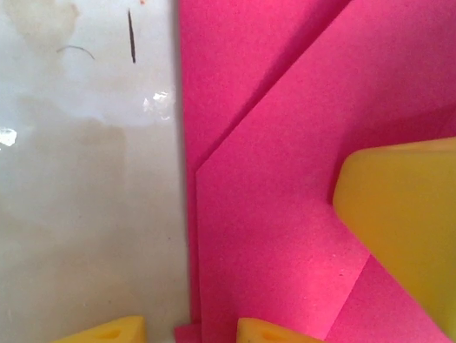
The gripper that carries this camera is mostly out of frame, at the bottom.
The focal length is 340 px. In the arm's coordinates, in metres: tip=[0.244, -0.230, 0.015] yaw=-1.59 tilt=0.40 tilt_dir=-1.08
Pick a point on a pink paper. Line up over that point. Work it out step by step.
Pink paper: pixel (381, 323)
Where the gripper would land: (188, 327)
Offset right in the picture: about 0.068 m
Offset up in the picture: about -0.010 m
Picture right, in the arm's axes = (cos(yaw), sin(yaw)) = (cos(-1.59), sin(-1.59)) = (-0.019, -1.000)
Picture up, in the arm's axes = (-sin(yaw), cos(yaw)) = (1.000, -0.019)
Move = offset right * picture right + offset up * picture up = 0.068 * (-0.019, -1.000) + (-0.010) * (1.000, -0.019) = (-0.011, -0.068) m
Goal = tip + move = (0.244, -0.230) + (-0.011, -0.068) = (0.233, -0.298) m
Distance to move = sqrt((-0.011)^2 + (-0.068)^2) = 0.069 m
Lined up before the move (within 0.02 m)? 0.069 >= 0.02, so no
